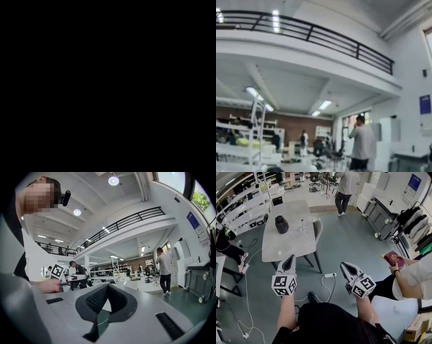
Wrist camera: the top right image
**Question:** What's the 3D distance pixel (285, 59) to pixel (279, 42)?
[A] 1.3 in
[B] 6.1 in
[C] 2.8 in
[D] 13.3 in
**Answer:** D

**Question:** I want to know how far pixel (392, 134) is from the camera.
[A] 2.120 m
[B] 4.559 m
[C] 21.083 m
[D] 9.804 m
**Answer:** A

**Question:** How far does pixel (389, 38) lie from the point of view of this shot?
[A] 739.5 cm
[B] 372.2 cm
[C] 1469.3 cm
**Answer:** B

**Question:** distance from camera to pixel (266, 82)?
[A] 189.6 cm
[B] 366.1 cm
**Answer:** B

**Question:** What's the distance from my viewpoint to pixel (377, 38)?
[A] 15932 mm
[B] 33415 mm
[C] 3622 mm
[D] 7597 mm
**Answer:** C

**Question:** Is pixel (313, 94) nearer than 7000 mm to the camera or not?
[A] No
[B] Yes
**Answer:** B

